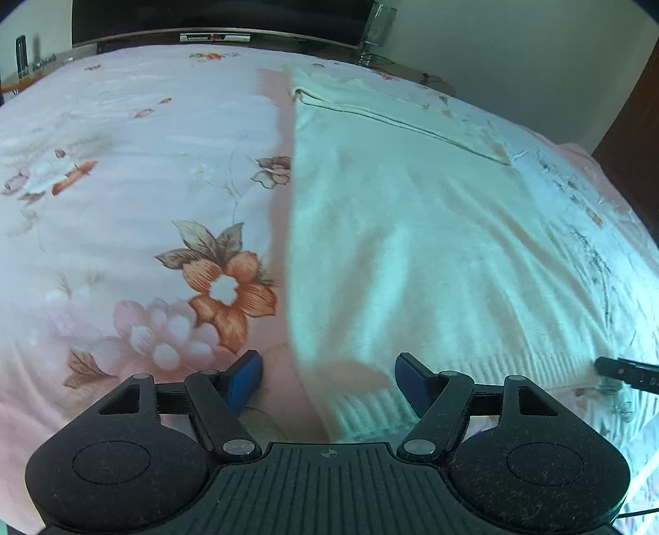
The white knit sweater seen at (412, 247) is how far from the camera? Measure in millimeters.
It's roughly 236 millimeters from the lens.
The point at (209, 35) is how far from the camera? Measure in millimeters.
It's roughly 809 millimeters from the lens.
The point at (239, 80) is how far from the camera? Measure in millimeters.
It's roughly 389 millimeters from the lens.
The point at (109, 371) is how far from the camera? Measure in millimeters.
It's roughly 125 millimeters from the lens.
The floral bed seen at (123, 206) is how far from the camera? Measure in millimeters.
It's roughly 190 millimeters from the lens.
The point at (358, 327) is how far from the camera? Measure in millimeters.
It's roughly 180 millimeters from the lens.
